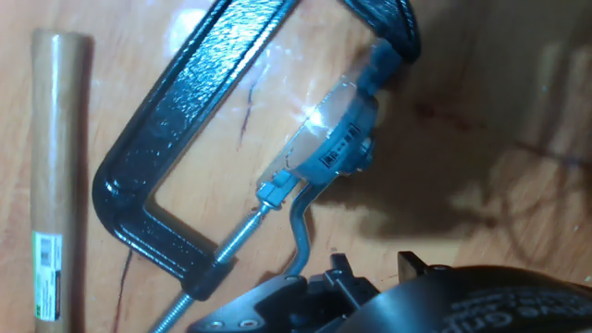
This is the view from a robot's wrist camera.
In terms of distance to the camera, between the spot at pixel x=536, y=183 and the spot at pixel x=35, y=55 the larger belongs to the spot at pixel x=536, y=183.
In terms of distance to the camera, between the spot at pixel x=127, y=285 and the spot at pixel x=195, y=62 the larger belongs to the spot at pixel x=127, y=285.
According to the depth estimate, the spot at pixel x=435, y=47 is 330 millimeters from the camera.
